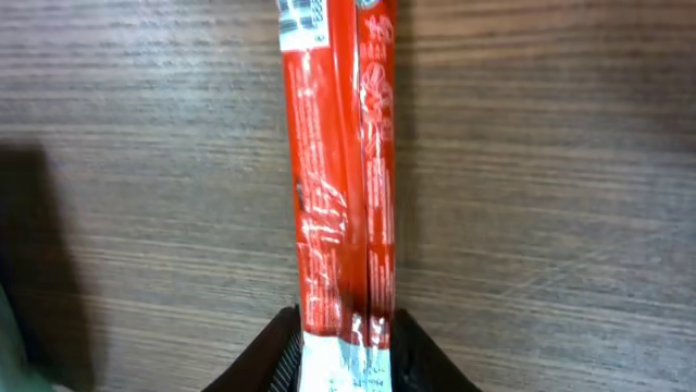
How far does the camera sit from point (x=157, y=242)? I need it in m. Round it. About 0.12 metres.
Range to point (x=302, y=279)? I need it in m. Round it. About 0.09 metres.
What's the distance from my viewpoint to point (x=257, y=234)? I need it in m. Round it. About 0.11 metres.
